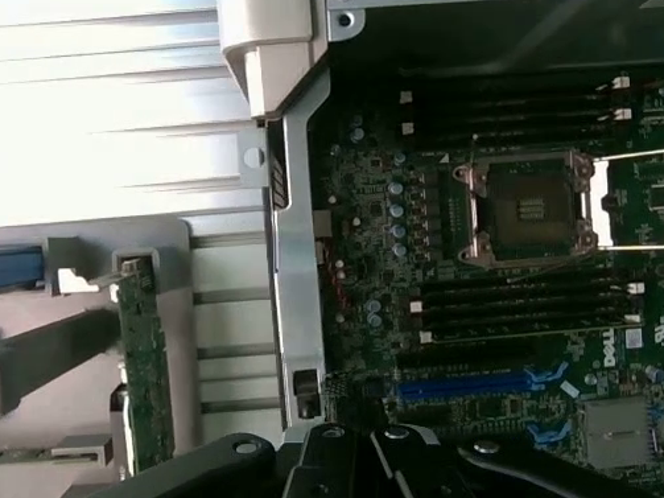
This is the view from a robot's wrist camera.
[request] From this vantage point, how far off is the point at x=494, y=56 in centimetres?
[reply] About 32.1 cm from the camera.
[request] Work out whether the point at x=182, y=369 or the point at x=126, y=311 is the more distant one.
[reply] The point at x=182, y=369, it's more distant.
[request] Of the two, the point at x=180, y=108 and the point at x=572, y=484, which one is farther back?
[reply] The point at x=180, y=108 is more distant.
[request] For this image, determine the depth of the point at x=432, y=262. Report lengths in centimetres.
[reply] Roughly 35.4 cm from the viewpoint.
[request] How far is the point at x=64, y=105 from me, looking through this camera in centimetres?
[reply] 36.1 cm, roughly.
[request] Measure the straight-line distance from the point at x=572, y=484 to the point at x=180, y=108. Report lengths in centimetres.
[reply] Roughly 34.1 cm.
